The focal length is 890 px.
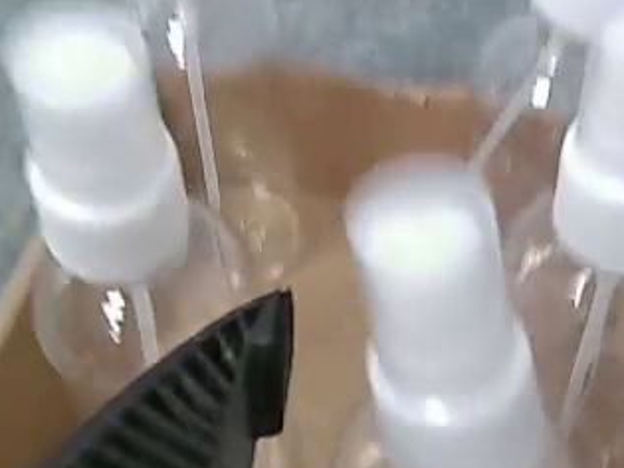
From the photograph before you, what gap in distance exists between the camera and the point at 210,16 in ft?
0.76

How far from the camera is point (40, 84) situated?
13.2 cm

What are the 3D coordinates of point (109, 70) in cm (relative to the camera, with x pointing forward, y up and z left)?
(13.5, 2.4, 3.0)

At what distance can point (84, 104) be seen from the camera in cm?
13.3

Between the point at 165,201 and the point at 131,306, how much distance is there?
0.093 feet

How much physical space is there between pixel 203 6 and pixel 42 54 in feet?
0.33

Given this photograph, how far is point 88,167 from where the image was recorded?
0.14 metres

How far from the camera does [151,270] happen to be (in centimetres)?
16.8

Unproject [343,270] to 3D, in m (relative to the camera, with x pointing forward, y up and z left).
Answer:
(0.293, -0.012, -0.010)

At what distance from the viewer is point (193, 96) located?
24.8cm

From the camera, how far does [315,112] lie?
28.5 cm

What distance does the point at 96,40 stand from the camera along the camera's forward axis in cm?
13.5

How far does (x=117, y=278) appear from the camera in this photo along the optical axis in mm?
166

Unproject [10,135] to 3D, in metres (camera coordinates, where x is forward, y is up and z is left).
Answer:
(0.327, 0.035, 0.106)
